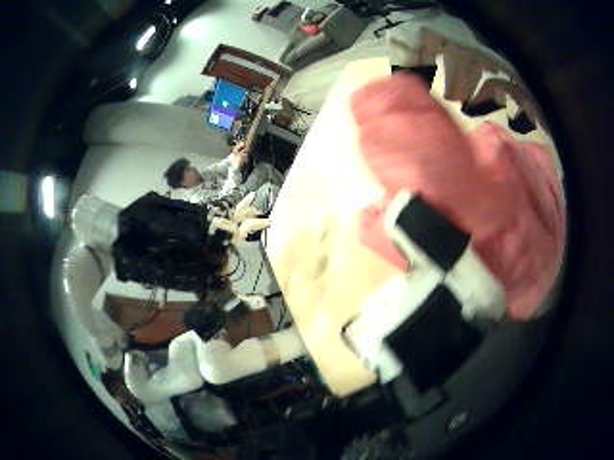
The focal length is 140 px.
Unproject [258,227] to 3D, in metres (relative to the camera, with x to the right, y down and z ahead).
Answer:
(-0.060, 0.001, 0.192)

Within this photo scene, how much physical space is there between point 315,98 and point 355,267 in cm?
255.9

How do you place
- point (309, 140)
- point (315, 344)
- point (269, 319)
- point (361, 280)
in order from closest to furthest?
point (361, 280)
point (315, 344)
point (309, 140)
point (269, 319)

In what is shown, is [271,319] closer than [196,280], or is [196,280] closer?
[196,280]

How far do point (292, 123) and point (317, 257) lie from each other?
2.62 meters

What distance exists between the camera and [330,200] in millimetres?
317

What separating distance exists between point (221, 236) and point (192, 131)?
8.356 ft

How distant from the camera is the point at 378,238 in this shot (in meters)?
0.15

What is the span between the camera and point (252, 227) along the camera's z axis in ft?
0.61

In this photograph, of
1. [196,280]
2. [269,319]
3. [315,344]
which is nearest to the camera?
[196,280]

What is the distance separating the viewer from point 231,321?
17.2 centimetres

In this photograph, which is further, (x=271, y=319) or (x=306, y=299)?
(x=271, y=319)

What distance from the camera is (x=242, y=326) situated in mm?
1381

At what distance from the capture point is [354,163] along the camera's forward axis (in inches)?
10.73

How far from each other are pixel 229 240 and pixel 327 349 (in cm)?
32.2

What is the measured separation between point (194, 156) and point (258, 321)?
2.47 m

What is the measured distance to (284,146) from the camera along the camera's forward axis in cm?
186.5

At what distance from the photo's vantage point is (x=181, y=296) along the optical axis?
1109mm

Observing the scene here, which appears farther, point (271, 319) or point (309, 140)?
point (271, 319)

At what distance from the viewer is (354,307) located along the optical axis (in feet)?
0.78

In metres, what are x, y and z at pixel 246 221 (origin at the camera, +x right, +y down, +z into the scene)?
(-0.075, -0.007, 0.188)

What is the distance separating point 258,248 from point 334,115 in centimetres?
207.3

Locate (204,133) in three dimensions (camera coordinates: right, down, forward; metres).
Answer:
(-1.501, -1.430, 1.698)
